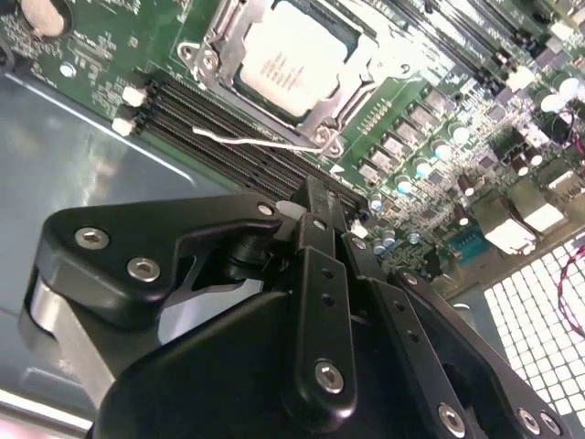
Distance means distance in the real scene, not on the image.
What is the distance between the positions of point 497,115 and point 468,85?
0.02 m

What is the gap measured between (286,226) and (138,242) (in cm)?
5.1

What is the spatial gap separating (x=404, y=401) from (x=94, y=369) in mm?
58

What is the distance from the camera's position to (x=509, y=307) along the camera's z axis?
0.648 feet

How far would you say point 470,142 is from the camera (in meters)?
0.20

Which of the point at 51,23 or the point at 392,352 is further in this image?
the point at 51,23

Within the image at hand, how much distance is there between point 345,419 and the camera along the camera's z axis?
5.9 cm

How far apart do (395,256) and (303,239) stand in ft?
0.56

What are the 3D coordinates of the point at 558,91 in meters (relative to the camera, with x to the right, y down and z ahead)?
(0.127, -0.060, 0.170)

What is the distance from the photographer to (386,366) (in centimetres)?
7.9

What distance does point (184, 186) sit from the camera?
0.724ft

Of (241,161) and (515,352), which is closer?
(515,352)

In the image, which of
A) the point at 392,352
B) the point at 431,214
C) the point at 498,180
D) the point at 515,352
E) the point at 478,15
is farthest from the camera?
the point at 431,214

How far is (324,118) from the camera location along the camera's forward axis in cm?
19.4

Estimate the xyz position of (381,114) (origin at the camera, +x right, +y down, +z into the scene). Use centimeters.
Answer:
(4.9, -5.5, 19.5)

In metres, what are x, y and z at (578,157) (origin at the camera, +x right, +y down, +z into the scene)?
(0.149, -0.031, 0.186)

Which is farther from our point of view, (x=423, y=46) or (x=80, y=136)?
(x=80, y=136)

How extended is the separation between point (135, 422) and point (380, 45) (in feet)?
0.58

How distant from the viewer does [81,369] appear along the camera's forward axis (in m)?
0.07

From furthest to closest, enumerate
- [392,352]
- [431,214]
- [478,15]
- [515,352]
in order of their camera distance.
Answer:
[431,214]
[515,352]
[478,15]
[392,352]

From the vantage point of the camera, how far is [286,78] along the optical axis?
181 millimetres

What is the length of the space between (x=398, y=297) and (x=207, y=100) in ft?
0.51

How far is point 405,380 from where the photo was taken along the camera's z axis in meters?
0.07
